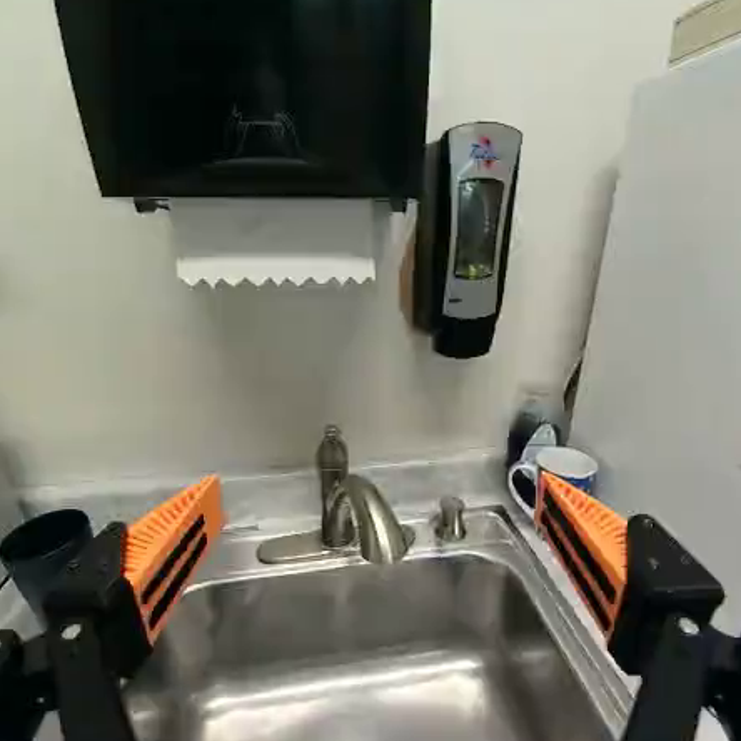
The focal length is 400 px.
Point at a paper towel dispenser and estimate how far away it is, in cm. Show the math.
Location: (232, 85)
Endpoints: (74, 88), (426, 88)
Size in pixels = 426 - 74 = 352 px
Actual size ≈ 28.5 cm
Distance from the camera = focal length · actual size / size in pixels = 400 · 28.5 / 352 = 32.4 cm
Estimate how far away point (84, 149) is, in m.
0.498
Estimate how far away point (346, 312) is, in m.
0.628
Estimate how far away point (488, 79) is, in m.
0.516
